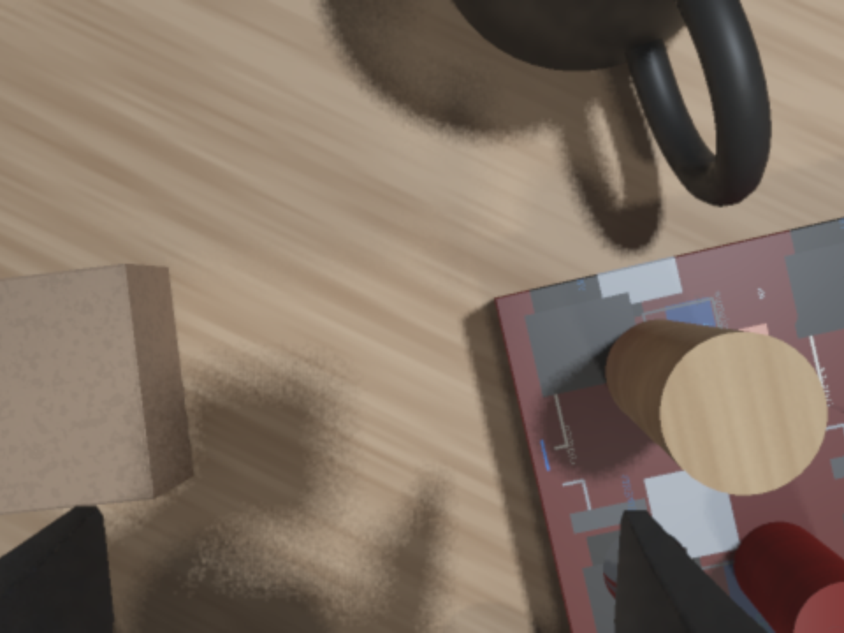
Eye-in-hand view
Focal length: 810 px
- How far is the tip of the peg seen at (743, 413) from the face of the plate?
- About 6.5 cm
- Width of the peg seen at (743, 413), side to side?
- About 2.4 cm
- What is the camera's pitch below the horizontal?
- About 84°
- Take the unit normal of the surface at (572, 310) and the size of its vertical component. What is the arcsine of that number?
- About 90°
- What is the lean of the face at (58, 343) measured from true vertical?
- About 90°
